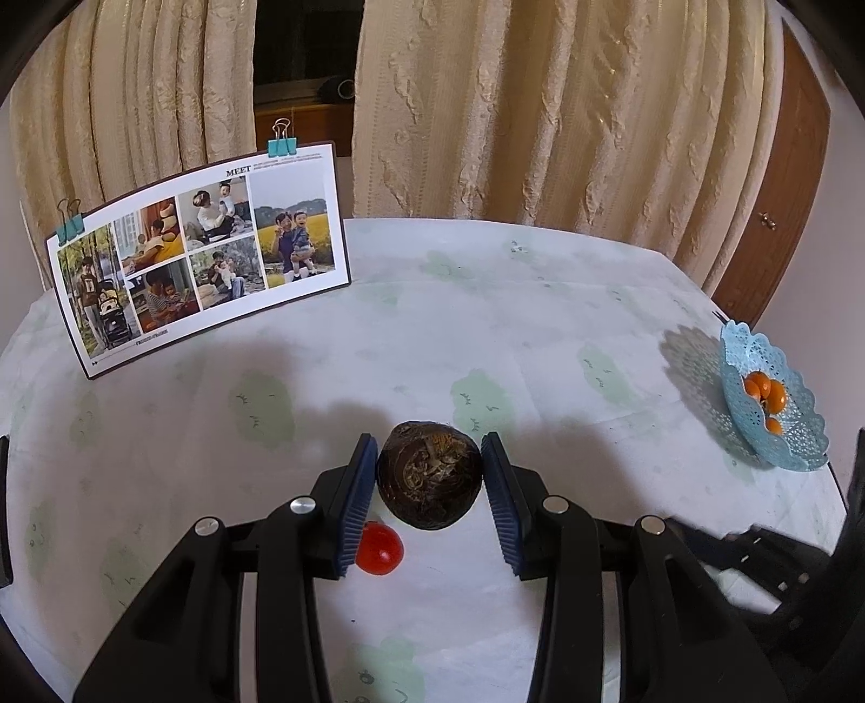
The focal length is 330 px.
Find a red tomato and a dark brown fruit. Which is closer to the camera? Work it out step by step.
Red tomato: pixel (379, 552), depth ~ 13.6 cm
Dark brown fruit: pixel (427, 469), depth ~ 11.2 cm
Compare the depths: 11.2 < 13.6
Closer: dark brown fruit
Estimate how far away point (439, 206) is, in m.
0.575
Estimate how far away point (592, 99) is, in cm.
46.1
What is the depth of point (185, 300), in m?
0.232
